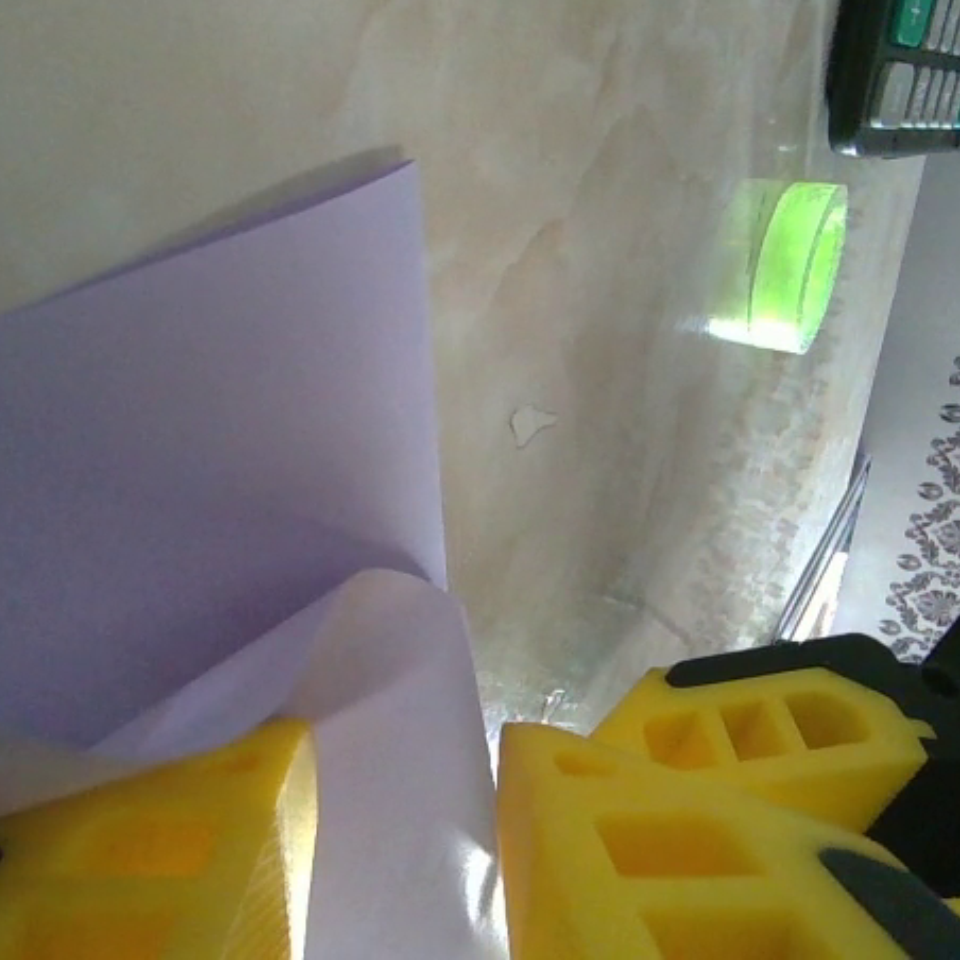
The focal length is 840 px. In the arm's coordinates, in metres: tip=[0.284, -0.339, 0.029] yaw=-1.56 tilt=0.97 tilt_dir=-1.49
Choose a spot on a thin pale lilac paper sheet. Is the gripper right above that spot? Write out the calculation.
Thin pale lilac paper sheet: pixel (41, 557)
Where the gripper would land: (349, 734)
Gap right in the image ≈ -0.029 m
Gap up in the image ≈ 0.035 m
Image right, in the arm's axes = (cos(yaw), sin(yaw)) = (cos(-1.56), sin(-1.56)) = (0.011, -1.000)
Image up, in the arm's axes = (-sin(yaw), cos(yaw)) = (1.000, 0.011)
Move = gap right × image right + gap up × image up = -0.029 × (0.011, -1.000) + 0.035 × (1.000, 0.011) = (0.035, 0.029) m
New position = tip + move = (0.284, -0.339) + (0.035, 0.029) = (0.319, -0.310) m
Length of the move = √(0.035² + 0.029²) = 0.045 m
Lined up (within 0.02 m)? 0.045 ≥ 0.02, so no
